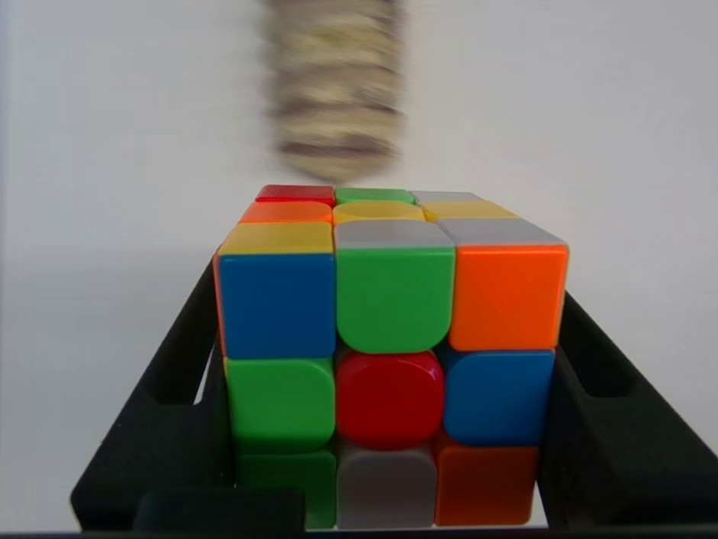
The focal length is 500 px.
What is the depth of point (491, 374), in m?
0.09
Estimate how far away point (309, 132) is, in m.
0.23
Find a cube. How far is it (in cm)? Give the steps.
Position in the image: (396, 253)
Edges: (337, 287), (453, 285)
Size in pixels = √((453 − 337)² + (287 − 285)²) = 116 px
Actual size ≈ 1.9 cm
Distance from the camera = focal length × actual size / size in pixels = 500 × 1.9 / 116 = 8.2 cm
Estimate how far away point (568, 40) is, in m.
0.25
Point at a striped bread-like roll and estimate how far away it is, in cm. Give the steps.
Position in the image: (338, 46)
Edges: (276, 86), (400, 81)
Size in pixels = √((400 − 276)² + (86 − 81)²) = 124 px
Actual size ≈ 6.0 cm
Distance from the camera = focal length × actual size / size in pixels = 500 × 6.0 / 124 = 24.2 cm
